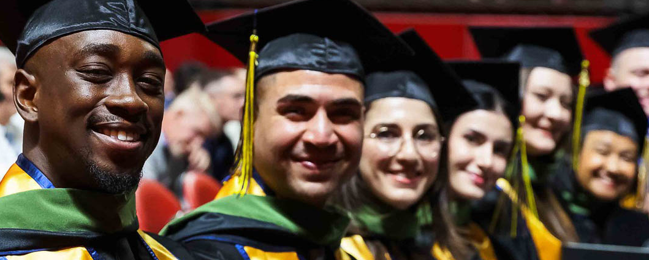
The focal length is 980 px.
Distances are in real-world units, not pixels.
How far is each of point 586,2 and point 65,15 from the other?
1240 centimetres

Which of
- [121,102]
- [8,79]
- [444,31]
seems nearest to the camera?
[121,102]

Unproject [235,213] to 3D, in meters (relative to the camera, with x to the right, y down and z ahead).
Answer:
(-0.21, 0.20, 2.36)

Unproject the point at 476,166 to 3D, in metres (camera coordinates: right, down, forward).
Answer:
(0.48, 0.11, 3.06)

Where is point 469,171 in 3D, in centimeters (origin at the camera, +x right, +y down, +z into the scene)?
(45, 13, 306)

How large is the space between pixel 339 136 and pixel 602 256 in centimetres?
131

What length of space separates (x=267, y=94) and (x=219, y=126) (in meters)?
3.52

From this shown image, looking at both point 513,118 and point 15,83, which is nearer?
point 15,83

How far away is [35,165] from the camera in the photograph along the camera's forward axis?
1.78 metres

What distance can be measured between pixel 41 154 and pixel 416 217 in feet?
4.41

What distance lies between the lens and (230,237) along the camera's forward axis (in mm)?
2344

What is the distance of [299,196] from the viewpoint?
2359 mm

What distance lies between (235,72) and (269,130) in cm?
446

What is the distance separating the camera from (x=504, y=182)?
3741 millimetres

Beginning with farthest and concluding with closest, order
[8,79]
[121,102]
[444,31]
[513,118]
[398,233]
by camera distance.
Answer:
[444,31]
[8,79]
[513,118]
[398,233]
[121,102]

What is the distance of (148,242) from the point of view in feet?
6.59

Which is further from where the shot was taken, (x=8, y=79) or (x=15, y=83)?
(x=8, y=79)

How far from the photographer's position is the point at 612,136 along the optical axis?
3758 millimetres

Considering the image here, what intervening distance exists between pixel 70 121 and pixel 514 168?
2.15 meters

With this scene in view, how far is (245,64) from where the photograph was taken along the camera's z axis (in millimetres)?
2458

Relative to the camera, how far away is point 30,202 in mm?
1707

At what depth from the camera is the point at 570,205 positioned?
3978 mm

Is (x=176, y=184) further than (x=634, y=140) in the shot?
Yes
